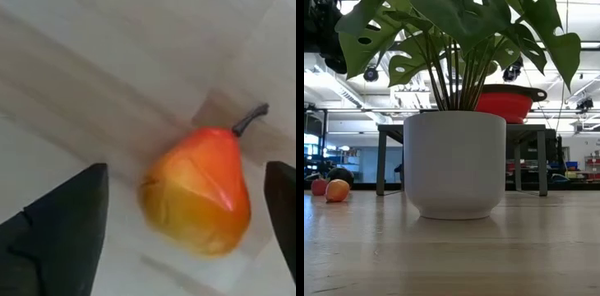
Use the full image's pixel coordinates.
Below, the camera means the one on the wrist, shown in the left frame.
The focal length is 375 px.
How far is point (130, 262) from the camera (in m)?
0.12
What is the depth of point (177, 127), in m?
0.11
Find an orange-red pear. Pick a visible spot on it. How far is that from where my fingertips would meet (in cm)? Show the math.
Where the fingertips would meet: pixel (197, 182), depth ≈ 10.9 cm
Orange-red pear: pixel (195, 190), depth ≈ 9.0 cm
Forward = object depth − fingertip depth = 9.0 − 10.9 = -1.9 cm
Right of the fingertips ≈ -0.2 cm
Down from the fingertips ≈ -0.1 cm
Total distance = √(forward² + right² + down²) = √((-1.9)² + (-0.2)² + (-0.1)²) = 1.9 cm
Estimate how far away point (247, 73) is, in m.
0.11
